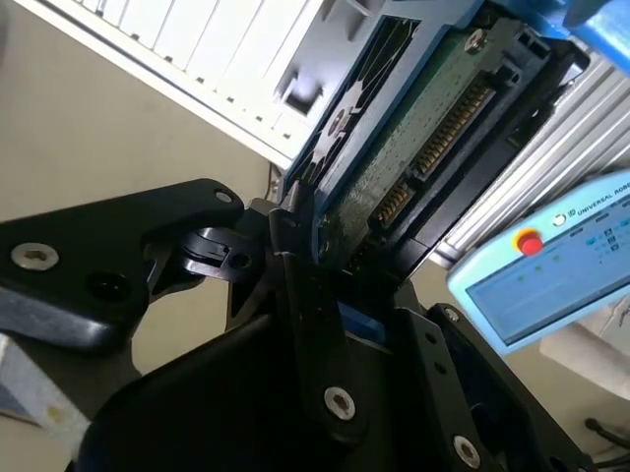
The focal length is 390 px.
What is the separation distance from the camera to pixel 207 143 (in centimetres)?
130.7

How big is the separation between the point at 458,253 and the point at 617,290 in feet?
0.828

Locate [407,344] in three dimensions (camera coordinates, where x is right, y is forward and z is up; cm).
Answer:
(2.3, 9.6, -2.7)

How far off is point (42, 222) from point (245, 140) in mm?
454

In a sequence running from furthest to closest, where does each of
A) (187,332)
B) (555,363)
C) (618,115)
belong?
(555,363) → (187,332) → (618,115)

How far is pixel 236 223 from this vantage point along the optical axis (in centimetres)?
11.5

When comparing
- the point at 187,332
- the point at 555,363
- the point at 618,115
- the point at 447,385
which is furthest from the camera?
the point at 555,363

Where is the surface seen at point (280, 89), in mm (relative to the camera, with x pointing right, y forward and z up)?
(-40, 469, 174)

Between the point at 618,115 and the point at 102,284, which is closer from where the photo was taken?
the point at 102,284

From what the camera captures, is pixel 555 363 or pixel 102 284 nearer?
pixel 102 284

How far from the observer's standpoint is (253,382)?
0.236 feet

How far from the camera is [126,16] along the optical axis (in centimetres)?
43.6

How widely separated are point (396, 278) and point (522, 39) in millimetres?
68

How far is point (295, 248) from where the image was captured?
0.110 metres

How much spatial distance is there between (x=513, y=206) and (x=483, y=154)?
0.506 meters

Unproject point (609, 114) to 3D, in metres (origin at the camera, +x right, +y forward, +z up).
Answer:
(0.365, 0.475, 0.147)

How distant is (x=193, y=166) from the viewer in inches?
53.22

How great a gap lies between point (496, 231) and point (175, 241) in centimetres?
55.9

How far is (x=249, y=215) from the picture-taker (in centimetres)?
12.1

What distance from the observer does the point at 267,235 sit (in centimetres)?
11.7

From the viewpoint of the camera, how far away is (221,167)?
1.349 metres

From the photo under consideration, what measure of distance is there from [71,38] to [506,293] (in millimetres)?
1344

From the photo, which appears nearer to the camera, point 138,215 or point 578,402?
point 138,215
